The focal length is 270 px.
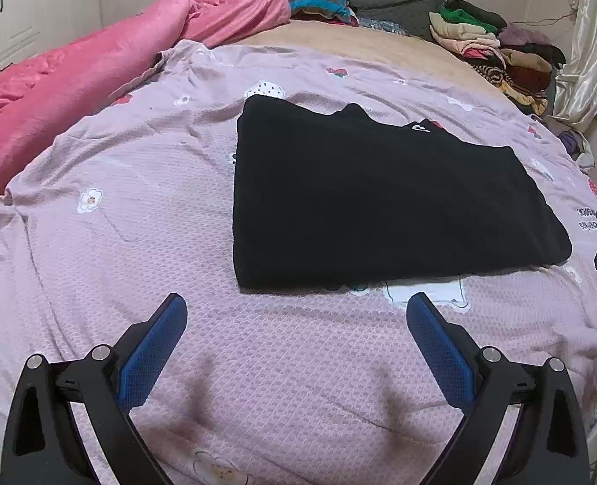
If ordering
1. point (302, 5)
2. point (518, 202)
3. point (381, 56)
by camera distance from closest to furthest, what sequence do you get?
point (518, 202) < point (381, 56) < point (302, 5)

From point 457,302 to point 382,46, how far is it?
3.649 feet

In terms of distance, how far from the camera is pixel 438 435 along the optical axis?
5.10 inches

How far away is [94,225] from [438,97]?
2.168 ft

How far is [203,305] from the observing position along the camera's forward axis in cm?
17.1

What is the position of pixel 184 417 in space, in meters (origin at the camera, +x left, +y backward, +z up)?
(0.064, -0.123, -0.103)

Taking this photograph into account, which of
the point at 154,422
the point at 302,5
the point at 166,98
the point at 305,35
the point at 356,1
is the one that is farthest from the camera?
the point at 356,1

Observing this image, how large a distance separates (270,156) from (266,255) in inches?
4.02

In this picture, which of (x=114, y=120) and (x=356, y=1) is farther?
(x=356, y=1)

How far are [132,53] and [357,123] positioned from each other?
1.548ft

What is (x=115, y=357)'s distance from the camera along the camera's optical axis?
65 mm

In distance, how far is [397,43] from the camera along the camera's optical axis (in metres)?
0.999

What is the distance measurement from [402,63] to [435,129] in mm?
579

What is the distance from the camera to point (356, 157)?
0.850 feet

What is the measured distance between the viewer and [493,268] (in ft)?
0.696

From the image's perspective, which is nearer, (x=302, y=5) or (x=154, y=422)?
(x=154, y=422)

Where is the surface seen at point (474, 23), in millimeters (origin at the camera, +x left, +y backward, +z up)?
(-1097, -973, 1304)

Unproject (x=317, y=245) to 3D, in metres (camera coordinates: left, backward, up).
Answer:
(-0.014, -0.200, -0.002)

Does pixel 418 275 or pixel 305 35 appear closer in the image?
pixel 418 275

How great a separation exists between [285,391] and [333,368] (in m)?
0.033

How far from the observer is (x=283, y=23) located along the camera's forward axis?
1016 mm

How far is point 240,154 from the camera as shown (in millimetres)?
244

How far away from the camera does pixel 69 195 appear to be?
22.4 centimetres
